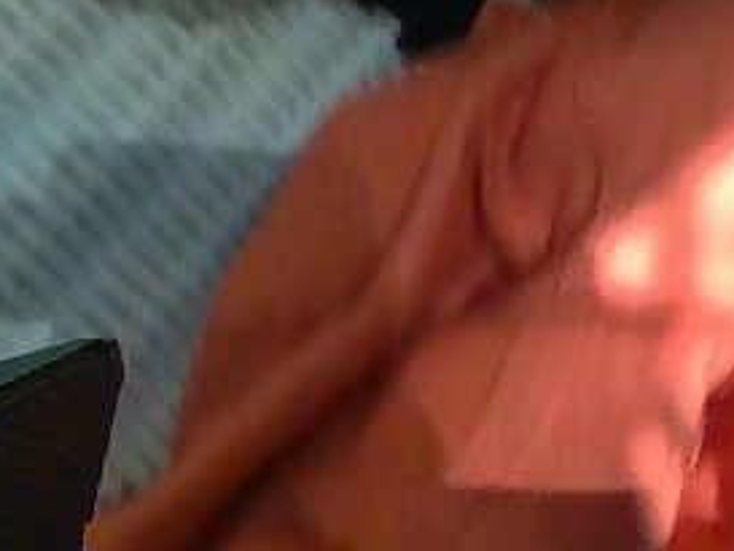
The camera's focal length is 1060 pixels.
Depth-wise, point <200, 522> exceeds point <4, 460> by 3.1 inches.
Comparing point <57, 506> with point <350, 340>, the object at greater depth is point <350, 340>.
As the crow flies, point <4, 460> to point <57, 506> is 0.4 inches.
